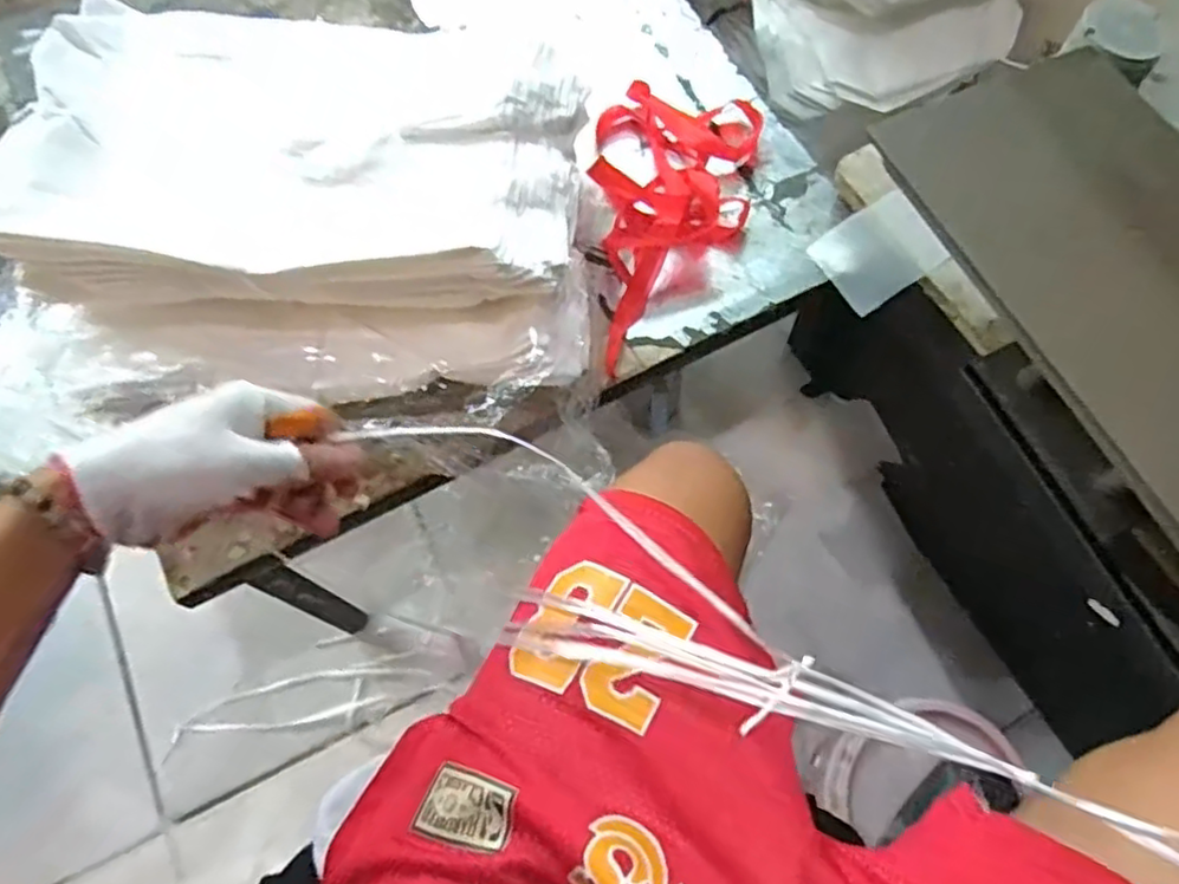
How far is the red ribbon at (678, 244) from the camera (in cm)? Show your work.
Edges: (650, 88), (606, 374)
Actual size ≈ 30.3 cm
Apparent size = √((650 - 606)² + (374 - 88)²) = 289 px
Focal length ≈ 760 px
Distance from the camera = focal length × actual size / apparent size = 760 × 30.3 / 289 = 79.7 cm
